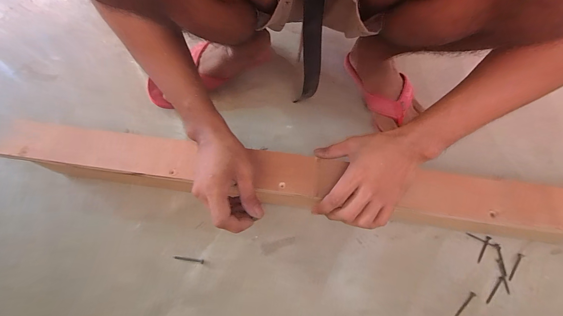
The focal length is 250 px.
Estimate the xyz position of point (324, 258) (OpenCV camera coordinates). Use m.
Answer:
(0.069, 0.161, 0.405)

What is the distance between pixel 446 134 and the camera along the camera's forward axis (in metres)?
0.313

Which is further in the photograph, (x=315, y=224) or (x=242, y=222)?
(x=315, y=224)

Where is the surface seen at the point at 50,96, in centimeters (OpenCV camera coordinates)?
(-44.7, -11.9, 49.3)

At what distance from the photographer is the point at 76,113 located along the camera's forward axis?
48.1cm

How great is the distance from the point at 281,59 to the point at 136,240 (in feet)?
1.439

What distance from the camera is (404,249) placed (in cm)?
40.9

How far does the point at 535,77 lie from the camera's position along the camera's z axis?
0.870ft

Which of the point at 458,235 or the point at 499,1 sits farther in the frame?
the point at 458,235

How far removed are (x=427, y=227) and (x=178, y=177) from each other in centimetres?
40.6

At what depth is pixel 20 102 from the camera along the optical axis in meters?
0.483

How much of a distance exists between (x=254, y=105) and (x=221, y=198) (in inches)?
10.72

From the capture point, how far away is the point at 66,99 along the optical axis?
49.2cm

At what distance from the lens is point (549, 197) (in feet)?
1.205

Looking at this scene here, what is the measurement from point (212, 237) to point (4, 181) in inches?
15.20

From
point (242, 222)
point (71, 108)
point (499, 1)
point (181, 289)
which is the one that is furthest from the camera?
point (71, 108)

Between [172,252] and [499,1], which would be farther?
[172,252]

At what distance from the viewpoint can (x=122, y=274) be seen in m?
0.388

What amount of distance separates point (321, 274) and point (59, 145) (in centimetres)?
44.9

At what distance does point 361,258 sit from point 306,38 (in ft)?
1.139

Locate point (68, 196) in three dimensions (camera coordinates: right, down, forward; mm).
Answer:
(-361, 65, 431)

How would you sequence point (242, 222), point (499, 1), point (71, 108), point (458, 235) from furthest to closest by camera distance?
point (71, 108)
point (458, 235)
point (242, 222)
point (499, 1)

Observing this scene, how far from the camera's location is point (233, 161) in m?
0.312
